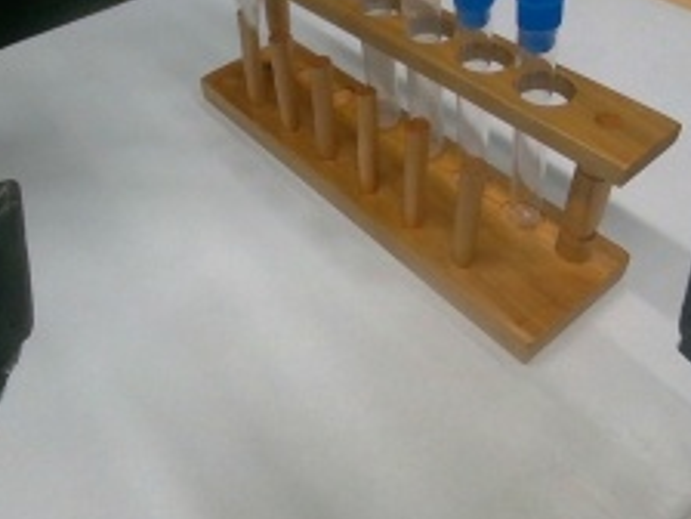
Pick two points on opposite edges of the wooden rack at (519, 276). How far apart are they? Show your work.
True size ~ 23.9 cm
Edge pixels: (228, 64), (627, 253)
Size in pixels = sqrt((627 - 228)**2 + (253 - 64)**2) = 441 px
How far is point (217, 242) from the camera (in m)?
0.327
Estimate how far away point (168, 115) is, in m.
0.405
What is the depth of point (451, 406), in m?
0.256
